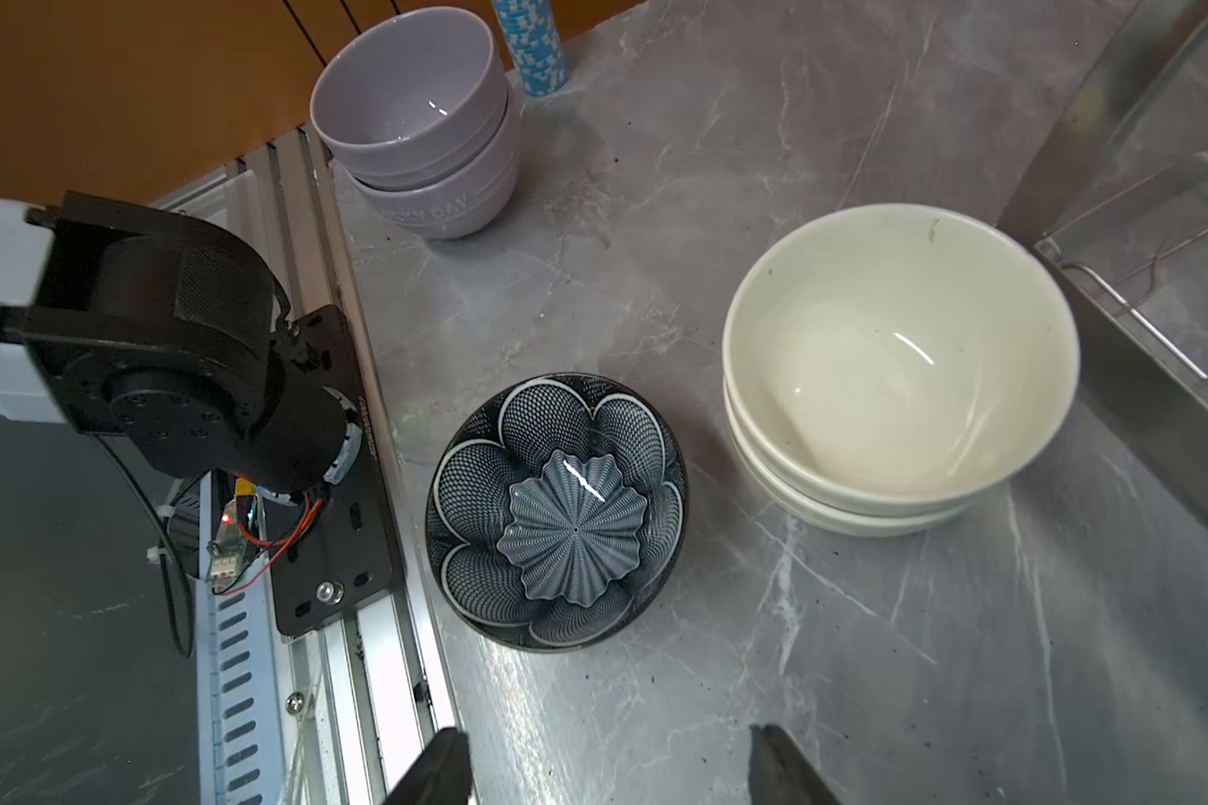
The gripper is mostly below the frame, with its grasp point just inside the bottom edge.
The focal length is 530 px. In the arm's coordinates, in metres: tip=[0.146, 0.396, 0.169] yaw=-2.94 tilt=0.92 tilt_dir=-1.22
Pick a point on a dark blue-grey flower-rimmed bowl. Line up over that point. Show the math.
Dark blue-grey flower-rimmed bowl: at (557, 499)
Spot straight below the gripper: (678, 737)
Offset right in the image ≈ -0.056 m
Offset up in the image ≈ 0.100 m
Image right, in the arm's axes = (cos(yaw), sin(yaw)) = (cos(-2.94), sin(-2.94)) = (-0.980, -0.200)
Image up, in the arm's axes = (-sin(yaw), cos(yaw)) = (0.200, -0.980)
Move = offset right · image right + offset up · image up = -0.056 · (-0.980, -0.200) + 0.100 · (0.200, -0.980) = (0.075, -0.087) m
New position = tip + move = (0.146, 0.396) + (0.075, -0.087) = (0.221, 0.309) m
Distance to move = √(0.075² + (-0.087)²) = 0.115 m
Lined up to begin with (within 0.02 m)? 0.115 ≥ 0.02, so no
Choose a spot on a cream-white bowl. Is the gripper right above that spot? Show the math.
Cream-white bowl: at (902, 333)
Spot straight below the gripper: (678, 737)
Offset right in the image ≈ 0.109 m
Offset up in the image ≈ 0.153 m
Image right, in the arm's axes = (cos(yaw), sin(yaw)) = (cos(-2.94), sin(-2.94)) = (-0.980, -0.200)
Image up, in the arm's axes = (-sin(yaw), cos(yaw)) = (0.200, -0.980)
Move = offset right · image right + offset up · image up = 0.109 · (-0.980, -0.200) + 0.153 · (0.200, -0.980) = (-0.076, -0.172) m
New position = tip + move = (0.146, 0.396) + (-0.076, -0.172) = (0.070, 0.224) m
Distance to move = √((-0.076)² + (-0.172)²) = 0.188 m
Lined up (within 0.02 m)? 0.188 ≥ 0.02, so no
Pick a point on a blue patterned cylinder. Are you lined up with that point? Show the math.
Blue patterned cylinder: at (531, 27)
Spot straight below the gripper: (678, 737)
Offset right in the image ≈ -0.083 m
Offset up in the image ≈ 0.422 m
Image right, in the arm's axes = (cos(yaw), sin(yaw)) = (cos(-2.94), sin(-2.94)) = (-0.980, -0.200)
Image up, in the arm's axes = (-sin(yaw), cos(yaw)) = (0.200, -0.980)
Move = offset right · image right + offset up · image up = -0.083 · (-0.980, -0.200) + 0.422 · (0.200, -0.980) = (0.166, -0.397) m
New position = tip + move = (0.146, 0.396) + (0.166, -0.397) = (0.312, -0.001) m
Distance to move = √(0.166² + (-0.397)²) = 0.430 m
Lined up (within 0.02 m)? 0.430 ≥ 0.02, so no
